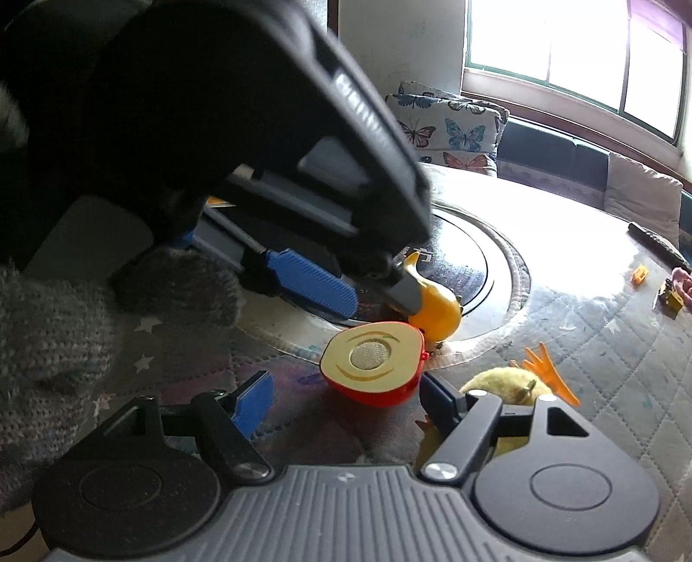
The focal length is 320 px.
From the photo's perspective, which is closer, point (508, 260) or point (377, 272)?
point (377, 272)

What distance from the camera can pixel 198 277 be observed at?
7.2 centimetres

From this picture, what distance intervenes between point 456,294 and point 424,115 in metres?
1.426

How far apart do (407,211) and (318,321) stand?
6.47 inches

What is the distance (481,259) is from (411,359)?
0.636 feet

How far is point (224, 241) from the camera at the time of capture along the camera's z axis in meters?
0.122

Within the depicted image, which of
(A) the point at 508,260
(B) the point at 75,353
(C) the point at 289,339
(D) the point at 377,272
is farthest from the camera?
(A) the point at 508,260

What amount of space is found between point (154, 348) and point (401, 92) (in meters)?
1.710

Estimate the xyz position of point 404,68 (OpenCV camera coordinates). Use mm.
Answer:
(342, -1331, 1487)

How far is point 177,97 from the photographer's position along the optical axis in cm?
4.4

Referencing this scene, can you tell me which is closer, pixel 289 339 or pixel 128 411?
pixel 128 411

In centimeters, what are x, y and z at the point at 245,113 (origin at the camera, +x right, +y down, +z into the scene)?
(-1.8, -3.3, 4.9)

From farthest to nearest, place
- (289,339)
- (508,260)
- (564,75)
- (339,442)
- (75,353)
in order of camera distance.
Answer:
(564,75)
(508,260)
(289,339)
(339,442)
(75,353)

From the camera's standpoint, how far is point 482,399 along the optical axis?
0.088 m

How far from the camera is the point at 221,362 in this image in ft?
0.636

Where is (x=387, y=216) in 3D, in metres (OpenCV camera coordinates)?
(0.010, -0.020, 0.076)

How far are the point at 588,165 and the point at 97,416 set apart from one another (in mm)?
2035

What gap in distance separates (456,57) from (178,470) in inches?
79.88

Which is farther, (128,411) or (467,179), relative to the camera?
(467,179)

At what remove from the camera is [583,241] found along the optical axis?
1.137 ft

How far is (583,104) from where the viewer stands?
4.978 ft

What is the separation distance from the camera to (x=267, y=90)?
4.5 cm

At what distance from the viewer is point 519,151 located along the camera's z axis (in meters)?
1.415
